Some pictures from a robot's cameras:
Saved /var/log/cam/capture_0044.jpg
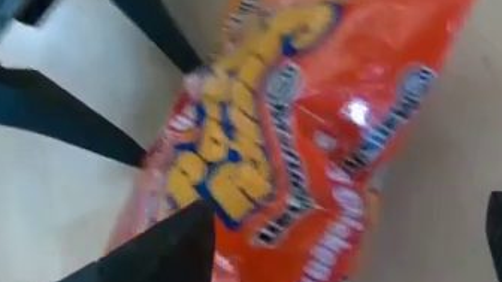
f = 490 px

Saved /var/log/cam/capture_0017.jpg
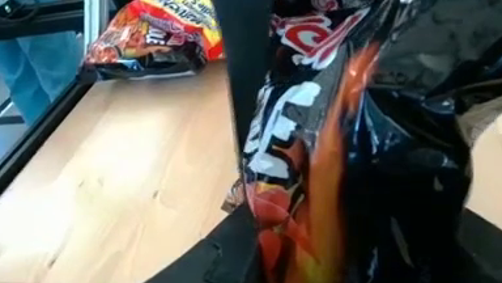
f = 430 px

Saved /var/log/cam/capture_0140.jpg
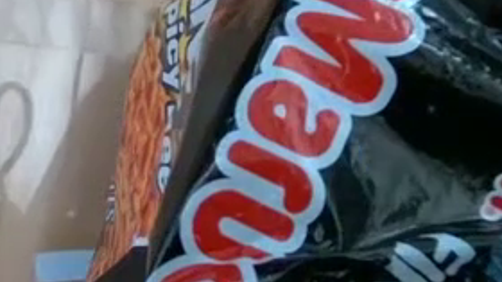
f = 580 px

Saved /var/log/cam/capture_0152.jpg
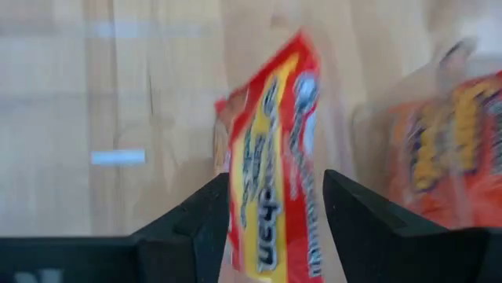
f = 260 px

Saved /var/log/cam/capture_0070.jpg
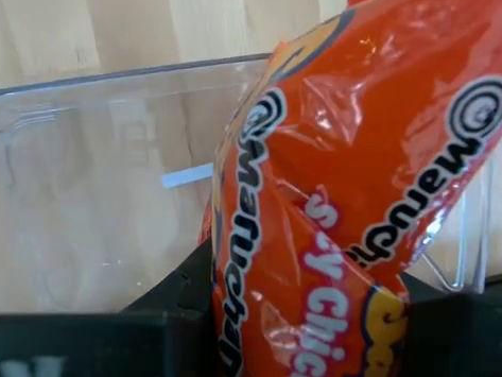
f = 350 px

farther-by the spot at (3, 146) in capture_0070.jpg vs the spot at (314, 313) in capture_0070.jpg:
14.5cm
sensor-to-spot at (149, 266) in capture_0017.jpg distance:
25.4cm
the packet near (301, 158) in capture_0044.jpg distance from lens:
12.4cm
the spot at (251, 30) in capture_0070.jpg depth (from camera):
21.4cm
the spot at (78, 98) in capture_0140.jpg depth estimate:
17.8cm
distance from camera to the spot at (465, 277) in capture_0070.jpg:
28.0cm
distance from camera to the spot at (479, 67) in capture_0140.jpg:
8.6cm
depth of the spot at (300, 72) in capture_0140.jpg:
8.3cm
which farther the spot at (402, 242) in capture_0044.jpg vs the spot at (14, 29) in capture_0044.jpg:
the spot at (14, 29) in capture_0044.jpg
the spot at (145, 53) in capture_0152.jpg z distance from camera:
22.1cm
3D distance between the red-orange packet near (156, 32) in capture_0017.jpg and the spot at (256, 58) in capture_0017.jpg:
34.3cm
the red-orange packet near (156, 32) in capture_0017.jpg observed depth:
42.2cm
